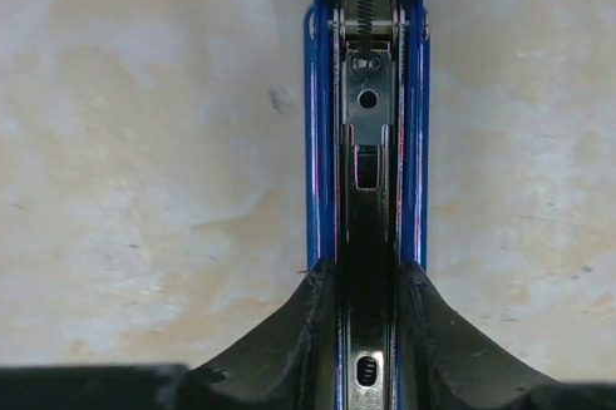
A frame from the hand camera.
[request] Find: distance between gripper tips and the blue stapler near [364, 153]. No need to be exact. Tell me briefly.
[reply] 4 centimetres in a straight line.
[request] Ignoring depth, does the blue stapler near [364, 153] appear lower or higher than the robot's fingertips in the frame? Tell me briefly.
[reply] The blue stapler near [364, 153] is higher in the frame.
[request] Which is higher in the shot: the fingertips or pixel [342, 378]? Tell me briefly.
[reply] In the shot, the fingertips appear higher than pixel [342, 378].
